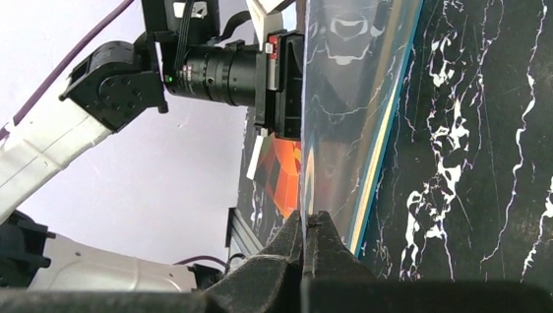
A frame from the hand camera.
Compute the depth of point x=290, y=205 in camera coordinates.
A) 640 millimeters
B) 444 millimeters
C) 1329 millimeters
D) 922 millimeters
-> A) 640 millimeters
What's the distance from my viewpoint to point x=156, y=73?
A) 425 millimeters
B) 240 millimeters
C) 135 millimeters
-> A) 425 millimeters
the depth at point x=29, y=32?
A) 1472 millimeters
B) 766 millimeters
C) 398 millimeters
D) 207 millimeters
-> B) 766 millimeters
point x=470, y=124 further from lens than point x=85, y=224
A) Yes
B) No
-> B) No
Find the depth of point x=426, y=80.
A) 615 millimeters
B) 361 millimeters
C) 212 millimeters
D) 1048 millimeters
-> B) 361 millimeters
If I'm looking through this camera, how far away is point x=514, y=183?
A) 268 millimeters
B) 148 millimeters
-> A) 268 millimeters
